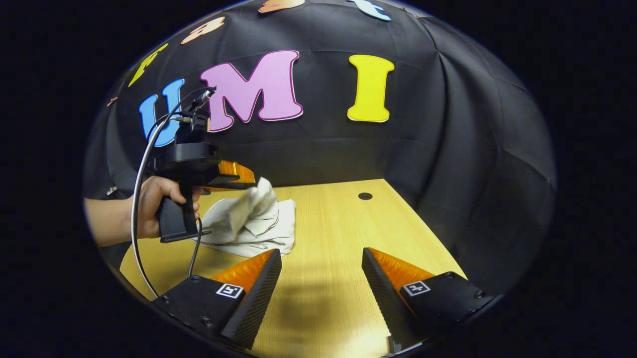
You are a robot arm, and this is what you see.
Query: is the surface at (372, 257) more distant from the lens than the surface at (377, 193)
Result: No.
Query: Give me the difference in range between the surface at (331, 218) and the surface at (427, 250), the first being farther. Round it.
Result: 0.17 m.
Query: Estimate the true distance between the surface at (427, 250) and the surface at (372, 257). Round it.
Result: 0.32 m.
